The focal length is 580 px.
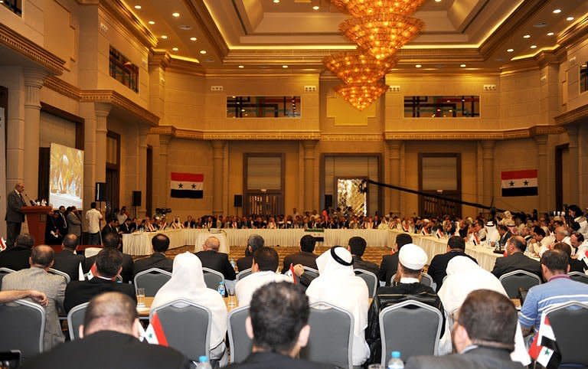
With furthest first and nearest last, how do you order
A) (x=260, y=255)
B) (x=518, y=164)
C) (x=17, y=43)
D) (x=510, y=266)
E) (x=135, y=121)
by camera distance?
1. (x=518, y=164)
2. (x=135, y=121)
3. (x=17, y=43)
4. (x=510, y=266)
5. (x=260, y=255)

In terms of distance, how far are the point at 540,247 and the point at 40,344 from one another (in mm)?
8000

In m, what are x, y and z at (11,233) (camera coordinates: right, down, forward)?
(-5.48, 0.96, 11.27)

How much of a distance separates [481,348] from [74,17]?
52.6 ft

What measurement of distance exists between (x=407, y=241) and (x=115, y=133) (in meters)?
14.1

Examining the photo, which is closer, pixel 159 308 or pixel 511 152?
pixel 159 308

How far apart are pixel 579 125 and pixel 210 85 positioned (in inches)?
565

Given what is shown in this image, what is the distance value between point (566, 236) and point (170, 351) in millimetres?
9397

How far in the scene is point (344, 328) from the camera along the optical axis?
143 inches

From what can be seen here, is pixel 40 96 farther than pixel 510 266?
Yes

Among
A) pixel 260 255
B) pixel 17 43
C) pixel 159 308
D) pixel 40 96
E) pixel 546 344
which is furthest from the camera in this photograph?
pixel 40 96

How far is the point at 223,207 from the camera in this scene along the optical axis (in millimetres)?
24594

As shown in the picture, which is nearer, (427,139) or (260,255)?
(260,255)

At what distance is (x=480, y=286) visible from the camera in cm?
426

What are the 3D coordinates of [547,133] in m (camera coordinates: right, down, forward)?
(9.77, -1.97, 22.41)

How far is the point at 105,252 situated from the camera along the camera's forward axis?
405 cm

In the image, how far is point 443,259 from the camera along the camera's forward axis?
21.2ft

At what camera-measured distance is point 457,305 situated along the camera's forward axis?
14.1ft

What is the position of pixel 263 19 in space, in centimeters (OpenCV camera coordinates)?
(-114, -620, 2180)

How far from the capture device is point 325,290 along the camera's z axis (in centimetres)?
415

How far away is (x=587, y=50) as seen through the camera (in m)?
18.3

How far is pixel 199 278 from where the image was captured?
4.06m

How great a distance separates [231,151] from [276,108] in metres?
2.73
